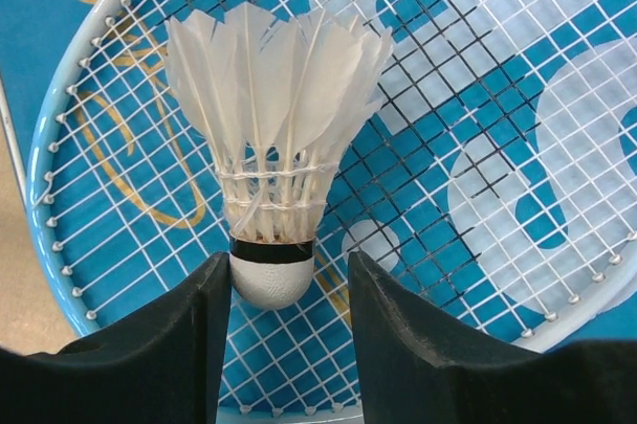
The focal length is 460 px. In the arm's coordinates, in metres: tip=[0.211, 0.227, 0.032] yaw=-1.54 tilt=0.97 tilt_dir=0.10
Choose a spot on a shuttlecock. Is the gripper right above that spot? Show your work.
Shuttlecock: pixel (271, 79)
Spot straight below the gripper: (289, 261)
Offset right in the image ≈ -0.001 m
Offset up in the image ≈ 0.048 m
Image right, in the arm's axes = (cos(yaw), sin(yaw)) = (cos(-1.54), sin(-1.54)) = (0.031, -1.000)
Image up, in the arm's axes = (-sin(yaw), cos(yaw)) = (1.000, 0.031)
Move = offset right × image right + offset up × image up = -0.001 × (0.031, -1.000) + 0.048 × (1.000, 0.031) = (0.048, 0.002) m
Target = tip + move = (0.211, 0.227) + (0.048, 0.002) = (0.259, 0.229) m
Length of the move = √(0.048² + 0.002²) = 0.048 m
Lined up (within 0.02 m)? 0.048 ≥ 0.02, so no
